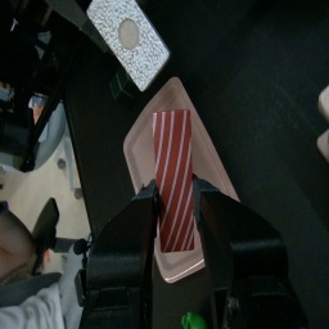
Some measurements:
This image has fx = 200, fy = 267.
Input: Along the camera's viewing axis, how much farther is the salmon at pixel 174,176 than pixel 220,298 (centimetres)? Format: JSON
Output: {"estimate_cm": 2.1}
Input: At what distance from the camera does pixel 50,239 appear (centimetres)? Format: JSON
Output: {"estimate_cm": 52.6}
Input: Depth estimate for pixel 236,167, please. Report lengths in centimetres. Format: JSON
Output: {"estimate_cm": 24.9}
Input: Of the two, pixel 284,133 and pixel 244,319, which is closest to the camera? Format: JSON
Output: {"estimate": "pixel 244,319"}
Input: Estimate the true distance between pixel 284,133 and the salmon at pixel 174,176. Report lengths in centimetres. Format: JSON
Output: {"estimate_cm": 16.5}
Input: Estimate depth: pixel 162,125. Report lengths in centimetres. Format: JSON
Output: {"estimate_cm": 11.9}
